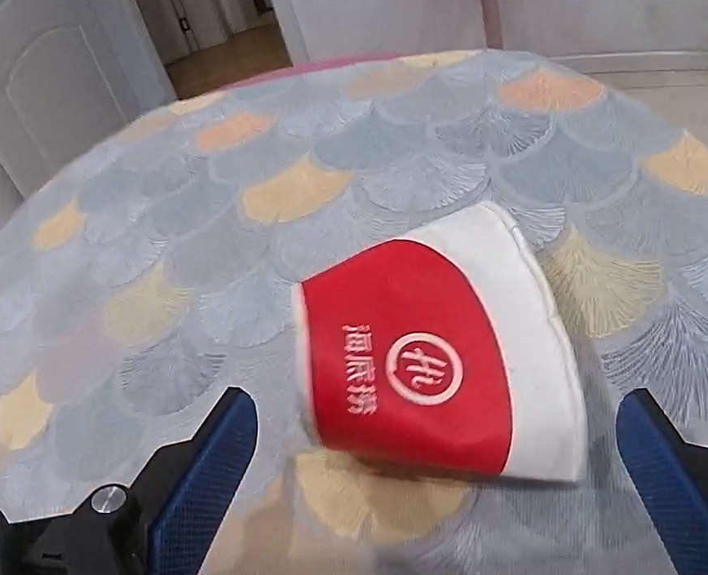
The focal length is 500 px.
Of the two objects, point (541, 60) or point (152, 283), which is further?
point (541, 60)

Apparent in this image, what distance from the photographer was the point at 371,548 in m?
0.133

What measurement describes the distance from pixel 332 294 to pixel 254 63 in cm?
263.1

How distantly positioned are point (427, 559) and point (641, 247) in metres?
0.130

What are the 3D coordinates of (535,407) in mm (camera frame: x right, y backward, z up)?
(45, -119, -31)

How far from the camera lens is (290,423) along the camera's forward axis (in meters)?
0.167

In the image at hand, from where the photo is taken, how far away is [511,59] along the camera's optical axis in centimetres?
26.7

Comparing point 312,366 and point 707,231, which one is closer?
point 312,366

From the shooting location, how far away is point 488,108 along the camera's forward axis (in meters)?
0.242

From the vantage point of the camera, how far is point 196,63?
2.749 metres

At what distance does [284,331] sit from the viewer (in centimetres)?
19.2

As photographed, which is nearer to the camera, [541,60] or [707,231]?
[707,231]

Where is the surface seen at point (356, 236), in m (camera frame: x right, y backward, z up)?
(0.001, -0.211, 0.022)

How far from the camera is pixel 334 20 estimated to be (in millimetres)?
1552

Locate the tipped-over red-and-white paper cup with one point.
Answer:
(442,364)

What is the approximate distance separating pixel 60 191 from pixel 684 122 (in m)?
1.595

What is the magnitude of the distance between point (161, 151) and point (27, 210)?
5.73 inches

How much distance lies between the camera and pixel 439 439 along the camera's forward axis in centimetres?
11.9

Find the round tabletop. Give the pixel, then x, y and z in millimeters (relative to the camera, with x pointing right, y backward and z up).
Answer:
(132,242), at (-126, -265, 24)
